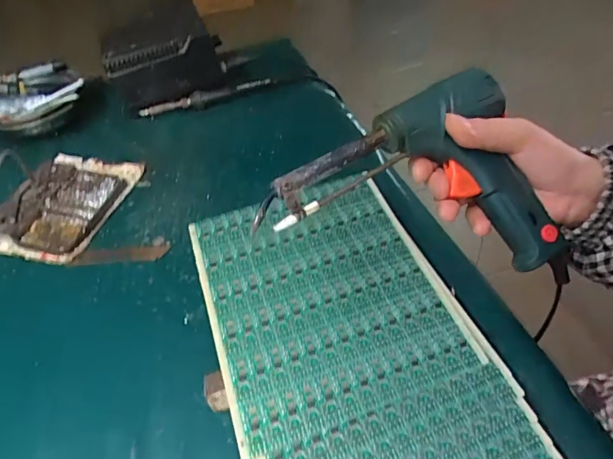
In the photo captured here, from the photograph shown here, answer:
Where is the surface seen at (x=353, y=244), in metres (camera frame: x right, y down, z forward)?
(0.038, 0.012, 0.368)

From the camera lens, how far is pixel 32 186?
511mm

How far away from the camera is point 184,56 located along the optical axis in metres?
0.606

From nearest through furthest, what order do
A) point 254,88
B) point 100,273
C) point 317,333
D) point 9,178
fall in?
point 317,333 < point 100,273 < point 9,178 < point 254,88

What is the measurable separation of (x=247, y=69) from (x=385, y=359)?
1.598 feet

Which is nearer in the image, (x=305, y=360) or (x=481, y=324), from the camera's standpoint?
(x=305, y=360)

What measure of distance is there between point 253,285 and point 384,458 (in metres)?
0.150

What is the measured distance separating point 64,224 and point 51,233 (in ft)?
0.049

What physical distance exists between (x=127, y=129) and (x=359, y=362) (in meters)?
0.469

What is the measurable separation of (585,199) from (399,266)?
0.457 feet

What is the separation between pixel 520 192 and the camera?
30.9 cm

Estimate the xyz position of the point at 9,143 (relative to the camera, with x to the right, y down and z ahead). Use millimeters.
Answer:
(-391, -114, 610)

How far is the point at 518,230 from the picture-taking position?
0.309m

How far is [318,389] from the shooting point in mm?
294

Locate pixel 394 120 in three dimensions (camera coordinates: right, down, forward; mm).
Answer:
(58, -72, 297)

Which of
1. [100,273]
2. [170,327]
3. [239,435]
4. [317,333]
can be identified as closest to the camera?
[239,435]

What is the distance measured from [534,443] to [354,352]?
0.118m

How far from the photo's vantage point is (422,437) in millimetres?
275

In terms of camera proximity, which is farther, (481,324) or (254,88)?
(254,88)

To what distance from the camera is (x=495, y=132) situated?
29.4cm

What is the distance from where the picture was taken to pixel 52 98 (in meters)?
0.601

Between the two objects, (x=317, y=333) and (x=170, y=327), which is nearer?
(x=317, y=333)

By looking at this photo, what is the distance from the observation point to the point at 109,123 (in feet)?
2.037
